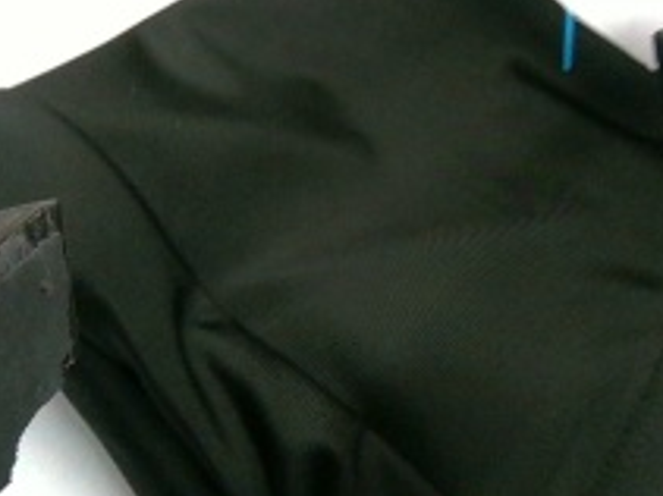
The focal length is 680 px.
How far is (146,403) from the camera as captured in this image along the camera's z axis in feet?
0.470

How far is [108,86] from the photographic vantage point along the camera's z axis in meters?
0.194

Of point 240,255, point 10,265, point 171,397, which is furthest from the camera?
point 240,255

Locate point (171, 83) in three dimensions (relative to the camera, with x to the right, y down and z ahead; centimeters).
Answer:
(-4.7, -4.9, 20.1)

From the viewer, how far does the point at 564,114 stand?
0.226 meters

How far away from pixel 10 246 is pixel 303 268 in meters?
0.109

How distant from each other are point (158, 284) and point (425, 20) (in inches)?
5.64

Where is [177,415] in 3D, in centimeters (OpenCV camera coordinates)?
(-3.0, 3.3, 13.6)

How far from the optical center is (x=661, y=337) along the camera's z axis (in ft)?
0.619

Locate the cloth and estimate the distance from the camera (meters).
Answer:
(388,252), 0.191 meters

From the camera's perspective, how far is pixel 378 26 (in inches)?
8.98

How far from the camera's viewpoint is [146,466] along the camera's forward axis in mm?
148

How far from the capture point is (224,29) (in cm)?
21.5

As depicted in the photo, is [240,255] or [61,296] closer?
[61,296]

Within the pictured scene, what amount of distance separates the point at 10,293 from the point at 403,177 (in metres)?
0.140

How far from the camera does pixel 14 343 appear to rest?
0.079 metres

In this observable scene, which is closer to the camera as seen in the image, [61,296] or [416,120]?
[61,296]
